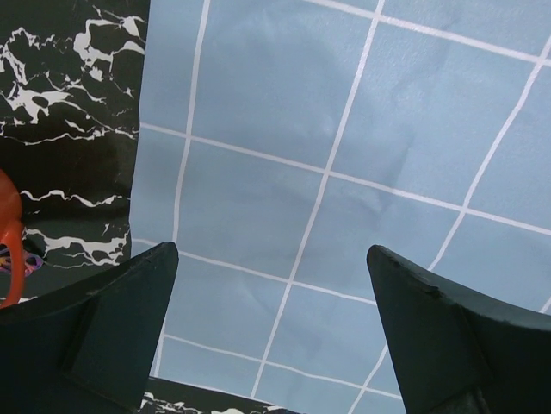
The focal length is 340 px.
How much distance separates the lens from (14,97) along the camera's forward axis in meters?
0.198

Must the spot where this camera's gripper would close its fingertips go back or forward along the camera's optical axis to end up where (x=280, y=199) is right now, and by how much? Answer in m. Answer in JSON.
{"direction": "forward", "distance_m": 0.056}

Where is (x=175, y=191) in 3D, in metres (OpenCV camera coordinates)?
(-0.064, -0.011, 0.210)

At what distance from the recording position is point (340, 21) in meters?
0.163

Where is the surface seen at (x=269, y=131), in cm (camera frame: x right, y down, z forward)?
(-0.4, -4.4, 18.9)

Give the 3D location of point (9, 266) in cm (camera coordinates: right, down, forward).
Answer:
(-19.7, 4.1, 24.4)

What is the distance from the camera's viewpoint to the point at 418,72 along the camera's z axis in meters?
0.169

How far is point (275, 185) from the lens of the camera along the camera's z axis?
0.661 ft

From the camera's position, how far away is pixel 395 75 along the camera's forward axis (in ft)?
0.559

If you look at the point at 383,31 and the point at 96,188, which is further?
the point at 96,188

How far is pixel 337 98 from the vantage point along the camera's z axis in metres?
0.178

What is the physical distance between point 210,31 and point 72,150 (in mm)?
114

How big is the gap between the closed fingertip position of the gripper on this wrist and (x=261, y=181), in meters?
0.064

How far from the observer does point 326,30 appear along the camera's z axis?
0.165 m

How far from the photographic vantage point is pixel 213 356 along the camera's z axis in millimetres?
269

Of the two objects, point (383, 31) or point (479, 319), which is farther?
point (383, 31)

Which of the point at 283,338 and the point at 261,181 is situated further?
the point at 283,338

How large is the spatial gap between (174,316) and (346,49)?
21.5cm

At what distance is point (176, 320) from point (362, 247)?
150 mm

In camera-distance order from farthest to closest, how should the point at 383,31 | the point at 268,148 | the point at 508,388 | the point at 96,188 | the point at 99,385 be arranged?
the point at 96,188, the point at 268,148, the point at 383,31, the point at 99,385, the point at 508,388

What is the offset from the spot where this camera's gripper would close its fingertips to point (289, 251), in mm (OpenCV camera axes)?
(10, 8, 71)

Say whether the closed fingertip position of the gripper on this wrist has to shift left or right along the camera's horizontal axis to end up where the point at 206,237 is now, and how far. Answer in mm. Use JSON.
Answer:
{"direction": "left", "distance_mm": 45}

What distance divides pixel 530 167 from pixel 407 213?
0.225 ft

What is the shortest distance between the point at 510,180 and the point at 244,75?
15.8 cm

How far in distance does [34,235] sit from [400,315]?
0.818 ft

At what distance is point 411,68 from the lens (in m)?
0.168

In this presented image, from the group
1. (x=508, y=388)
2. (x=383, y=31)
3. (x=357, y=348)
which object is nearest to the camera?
(x=508, y=388)
